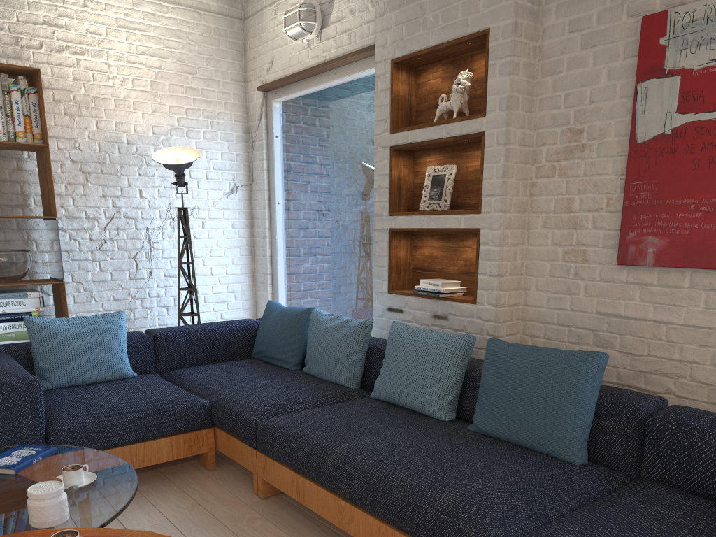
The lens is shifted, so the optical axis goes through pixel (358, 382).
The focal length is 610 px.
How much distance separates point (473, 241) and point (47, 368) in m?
2.37

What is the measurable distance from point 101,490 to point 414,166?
247 centimetres

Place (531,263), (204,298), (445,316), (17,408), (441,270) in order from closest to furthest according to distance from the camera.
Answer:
(17,408) < (531,263) < (445,316) < (441,270) < (204,298)

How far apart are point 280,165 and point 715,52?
10.7ft

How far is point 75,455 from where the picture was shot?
235 cm

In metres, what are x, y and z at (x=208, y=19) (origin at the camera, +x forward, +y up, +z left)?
(4.55, 2.71, 1.11)

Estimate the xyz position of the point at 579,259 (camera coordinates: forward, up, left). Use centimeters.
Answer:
(277, 56, -101)

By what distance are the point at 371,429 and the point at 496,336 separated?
0.85m

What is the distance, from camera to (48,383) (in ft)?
10.7

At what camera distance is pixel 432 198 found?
329 cm

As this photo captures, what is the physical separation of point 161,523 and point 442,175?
7.38ft

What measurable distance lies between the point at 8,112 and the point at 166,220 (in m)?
1.25

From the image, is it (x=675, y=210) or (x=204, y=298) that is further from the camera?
(x=204, y=298)

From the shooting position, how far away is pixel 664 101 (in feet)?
7.71

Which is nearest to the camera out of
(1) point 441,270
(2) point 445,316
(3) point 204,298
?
(2) point 445,316

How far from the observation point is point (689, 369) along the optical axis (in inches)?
96.8

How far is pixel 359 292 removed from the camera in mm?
4236

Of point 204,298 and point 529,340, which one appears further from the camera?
point 204,298

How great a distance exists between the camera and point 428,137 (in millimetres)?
3148

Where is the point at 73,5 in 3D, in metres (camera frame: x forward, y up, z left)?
(4.00, 2.47, 1.87)

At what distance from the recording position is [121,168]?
437cm

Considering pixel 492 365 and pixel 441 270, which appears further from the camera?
pixel 441 270

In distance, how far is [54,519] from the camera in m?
1.79
